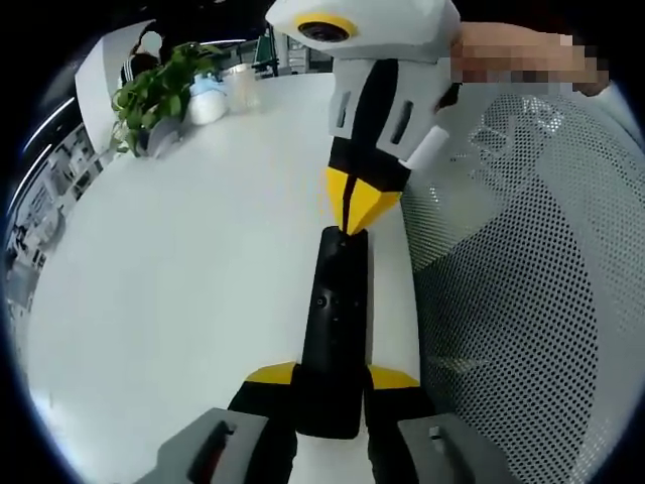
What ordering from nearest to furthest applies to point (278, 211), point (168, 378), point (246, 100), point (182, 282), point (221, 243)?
point (168, 378) → point (182, 282) → point (221, 243) → point (278, 211) → point (246, 100)

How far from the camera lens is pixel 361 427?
0.299 feet

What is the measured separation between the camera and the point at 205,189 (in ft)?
0.773

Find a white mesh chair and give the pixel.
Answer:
[524,301]

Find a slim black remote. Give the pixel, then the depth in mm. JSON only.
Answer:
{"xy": [335, 301], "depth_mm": 142}

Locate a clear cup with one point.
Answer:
(243, 86)

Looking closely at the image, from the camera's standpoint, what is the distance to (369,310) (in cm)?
14.8

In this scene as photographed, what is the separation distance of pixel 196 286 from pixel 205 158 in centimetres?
25.3

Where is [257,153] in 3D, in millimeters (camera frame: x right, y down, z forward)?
(-113, -155, 278)

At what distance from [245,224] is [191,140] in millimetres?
365

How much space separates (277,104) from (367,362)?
592mm

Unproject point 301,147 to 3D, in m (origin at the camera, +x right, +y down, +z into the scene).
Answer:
(-0.046, -0.160, 0.281)

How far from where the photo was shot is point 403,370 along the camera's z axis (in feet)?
0.402

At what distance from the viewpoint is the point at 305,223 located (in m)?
0.196

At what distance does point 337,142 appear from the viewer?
0.436 feet

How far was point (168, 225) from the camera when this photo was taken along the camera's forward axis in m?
0.202

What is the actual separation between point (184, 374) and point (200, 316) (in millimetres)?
51

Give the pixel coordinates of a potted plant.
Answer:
(150,96)

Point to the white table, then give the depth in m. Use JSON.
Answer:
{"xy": [180, 282], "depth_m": 0.160}

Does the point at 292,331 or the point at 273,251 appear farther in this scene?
the point at 273,251

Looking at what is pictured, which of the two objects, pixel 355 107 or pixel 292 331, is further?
pixel 292 331

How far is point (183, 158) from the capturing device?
0.988 feet
